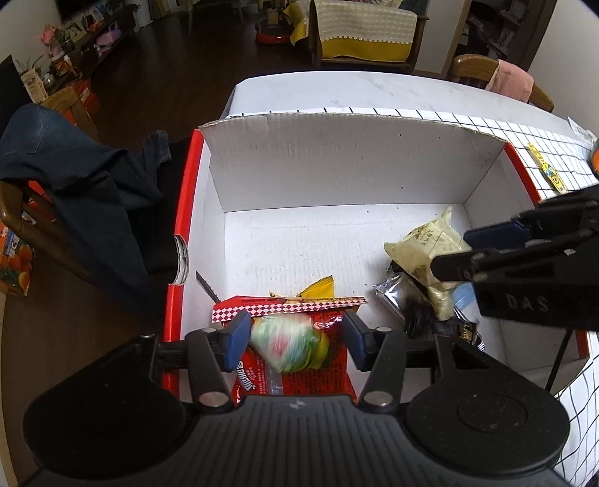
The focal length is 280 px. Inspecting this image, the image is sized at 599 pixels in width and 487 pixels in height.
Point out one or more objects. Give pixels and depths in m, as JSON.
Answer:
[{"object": "yellow packet", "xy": [318, 287], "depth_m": 0.210}, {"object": "dark jacket", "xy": [75, 169], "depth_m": 0.418}, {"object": "red packet", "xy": [301, 375], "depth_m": 0.167}, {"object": "white cardboard box", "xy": [337, 157], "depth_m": 0.219}]

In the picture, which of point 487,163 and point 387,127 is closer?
point 387,127

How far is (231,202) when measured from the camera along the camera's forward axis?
0.254 metres

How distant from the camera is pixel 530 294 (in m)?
0.072

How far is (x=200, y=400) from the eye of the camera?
57 millimetres

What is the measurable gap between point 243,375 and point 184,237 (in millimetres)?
95

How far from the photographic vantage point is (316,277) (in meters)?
0.240

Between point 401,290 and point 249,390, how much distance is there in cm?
13.6

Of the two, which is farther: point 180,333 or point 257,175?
point 257,175

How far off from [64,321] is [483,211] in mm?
1394

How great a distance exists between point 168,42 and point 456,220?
315.1 centimetres

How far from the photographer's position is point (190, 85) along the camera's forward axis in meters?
1.601

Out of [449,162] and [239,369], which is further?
[449,162]

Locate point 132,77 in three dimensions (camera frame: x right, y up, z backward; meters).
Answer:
(-1.387, 1.463, -1.745)

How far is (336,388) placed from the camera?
168 mm

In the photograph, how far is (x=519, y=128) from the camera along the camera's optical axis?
383 millimetres

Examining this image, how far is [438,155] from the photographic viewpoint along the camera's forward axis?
0.707ft

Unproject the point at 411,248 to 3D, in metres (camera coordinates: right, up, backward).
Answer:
(0.086, 0.001, -0.197)
